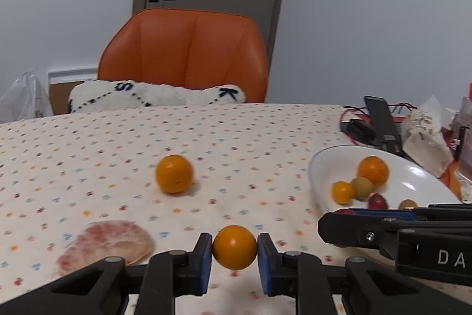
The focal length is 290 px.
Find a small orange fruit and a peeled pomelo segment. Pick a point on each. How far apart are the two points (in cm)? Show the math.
Small orange fruit: pixel (175, 173), depth ≈ 27.9 cm
Peeled pomelo segment: pixel (124, 238), depth ≈ 21.5 cm
Offset across the image ≈ 5.9 cm
Depth offset = 27.9 - 21.5 = 6.4 cm
Straight-line distance = √(offset across the image² + depth offset²) = √(5.9² + 6.4²) = 8.7 cm
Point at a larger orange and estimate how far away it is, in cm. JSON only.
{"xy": [373, 168], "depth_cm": 32.2}
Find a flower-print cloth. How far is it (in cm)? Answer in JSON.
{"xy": [37, 180], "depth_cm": 27.8}
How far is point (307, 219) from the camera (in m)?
0.29
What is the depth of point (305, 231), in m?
0.27
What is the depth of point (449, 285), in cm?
22.0
